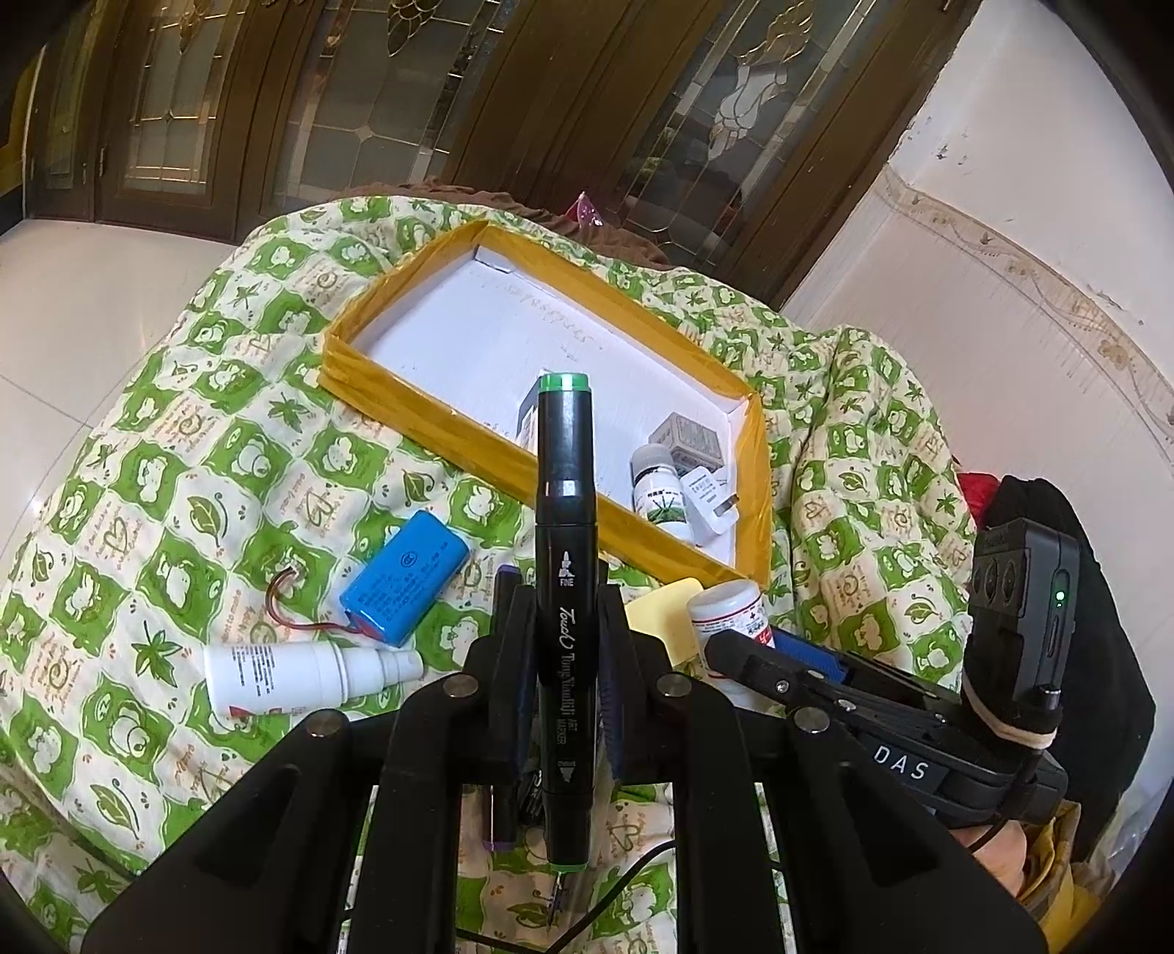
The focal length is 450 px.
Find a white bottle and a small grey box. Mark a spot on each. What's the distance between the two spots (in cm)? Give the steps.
White bottle: pixel (658, 498), depth ≈ 27.7 cm
Small grey box: pixel (690, 442), depth ≈ 31.7 cm
Offset across the image ≈ 5.1 cm
Depth offset = 31.7 - 27.7 = 4.0 cm
Distance = sqrt(offset across the image^2 + depth offset^2) = sqrt(5.1^2 + 4.0^2) = 6.5 cm
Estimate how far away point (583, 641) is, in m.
0.10
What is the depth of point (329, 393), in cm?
24.2
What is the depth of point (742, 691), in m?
0.17
